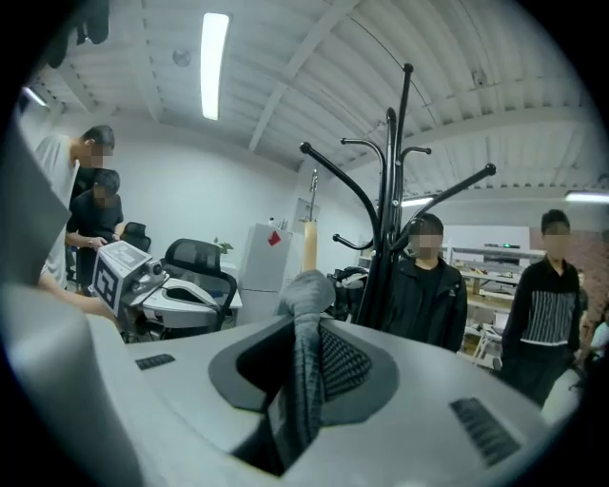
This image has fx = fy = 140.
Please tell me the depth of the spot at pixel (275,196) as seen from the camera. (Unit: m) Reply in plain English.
The depth at the spot at pixel (275,196) is 2.20 metres.
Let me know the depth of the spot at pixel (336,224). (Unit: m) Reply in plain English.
The distance between the lens and the spot at pixel (336,224) is 2.71 metres.
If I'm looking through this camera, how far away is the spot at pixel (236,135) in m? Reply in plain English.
Measured from the camera, the spot at pixel (236,135) is 1.79 metres away.
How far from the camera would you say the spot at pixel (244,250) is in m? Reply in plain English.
The depth at the spot at pixel (244,250) is 2.00 metres.
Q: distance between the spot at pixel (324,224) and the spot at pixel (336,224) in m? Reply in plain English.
Measured in 3D, the distance from the spot at pixel (324,224) to the spot at pixel (336,224) is 0.29 metres.
